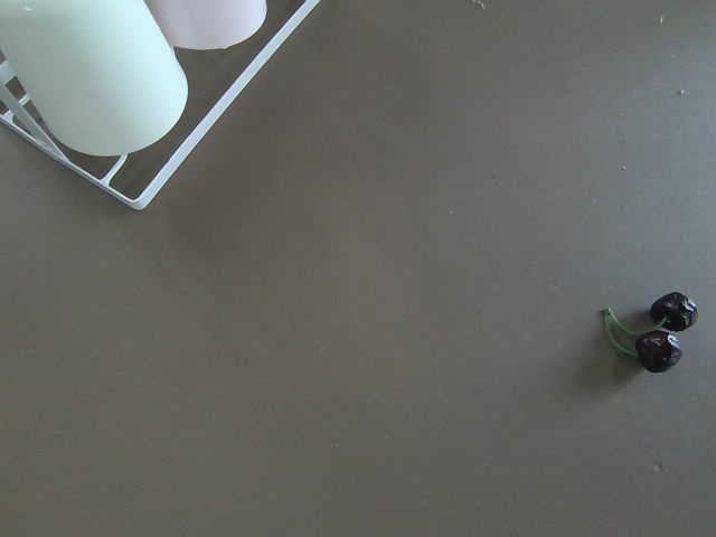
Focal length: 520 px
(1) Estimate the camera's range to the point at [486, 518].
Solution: About 32.8 cm from the camera.
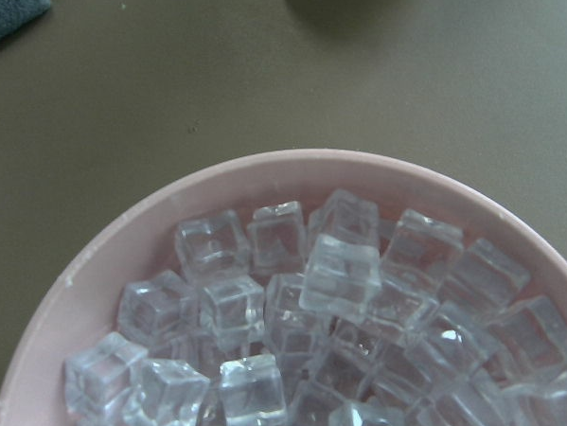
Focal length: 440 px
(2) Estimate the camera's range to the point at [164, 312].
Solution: About 17.0 cm from the camera.
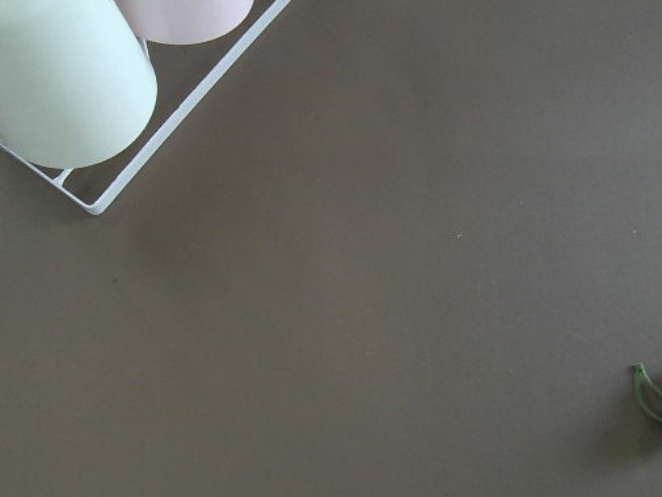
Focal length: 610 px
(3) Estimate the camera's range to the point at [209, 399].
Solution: About 33.3 cm from the camera.
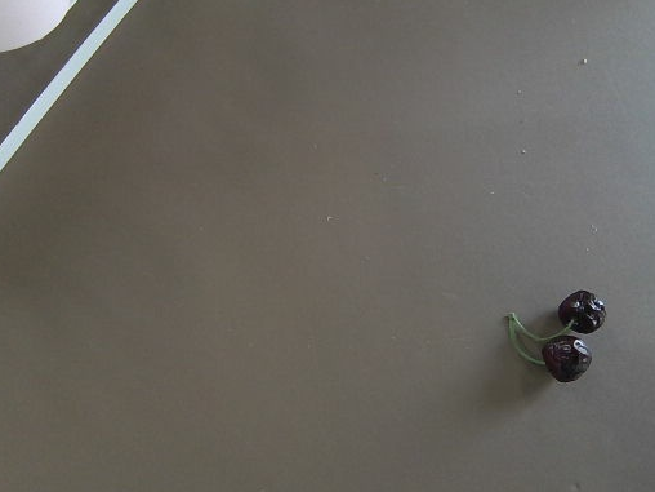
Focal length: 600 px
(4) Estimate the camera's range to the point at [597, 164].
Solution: About 42.1 cm from the camera.
